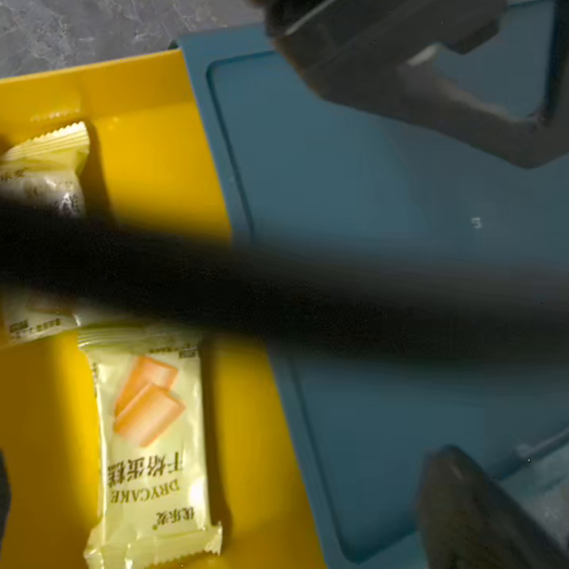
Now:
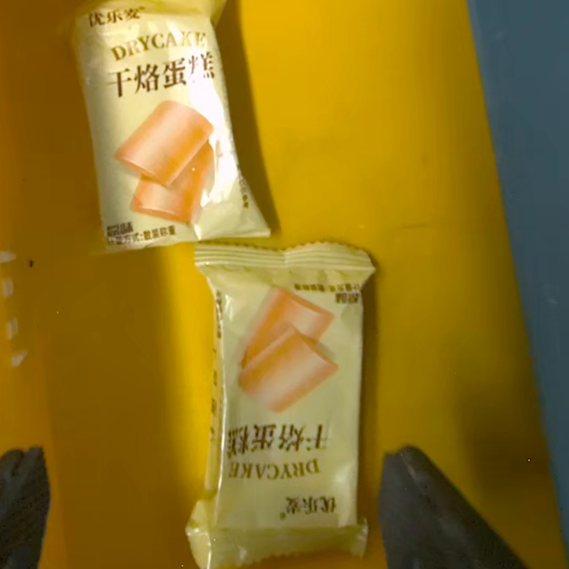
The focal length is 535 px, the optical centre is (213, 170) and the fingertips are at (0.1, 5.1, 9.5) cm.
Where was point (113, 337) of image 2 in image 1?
[20, 410]
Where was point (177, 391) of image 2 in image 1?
[70, 445]
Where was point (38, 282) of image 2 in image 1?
out of view
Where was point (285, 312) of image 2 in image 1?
[143, 370]
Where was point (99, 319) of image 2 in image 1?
[9, 398]
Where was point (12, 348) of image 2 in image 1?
out of view
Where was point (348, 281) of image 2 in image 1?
[188, 341]
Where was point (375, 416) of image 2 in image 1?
[218, 439]
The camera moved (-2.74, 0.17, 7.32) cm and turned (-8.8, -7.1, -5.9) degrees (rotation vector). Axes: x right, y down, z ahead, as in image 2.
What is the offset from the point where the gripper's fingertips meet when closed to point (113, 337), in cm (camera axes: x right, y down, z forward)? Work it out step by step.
Same point in image 1: (20, 410)
Lens distortion: small, but non-square pixels can throw off triangulation
Depth by eye ≈ 16.2 cm
Right of the camera ≈ -3.0 cm
Down from the camera ≈ 4.7 cm
Offset = (right, down, depth) − fingertips = (-3.0, 4.7, 16.2) − (0.1, 5.1, 9.5) = (-3.1, -0.4, 6.7) cm
Between the fingers? no
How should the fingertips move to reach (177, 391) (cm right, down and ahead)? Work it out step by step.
Same point in image 1: (70, 445)
Lens distortion: small, but non-square pixels can throw off triangulation
Depth by eye ≈ 16.4 cm
Right of the camera ≈ -1.1 cm
Down from the camera ≈ 6.3 cm
Offset = (right, down, depth) − fingertips = (-1.1, 6.3, 16.4) − (0.1, 5.1, 9.5) = (-1.2, 1.2, 6.9) cm
Between the fingers? no
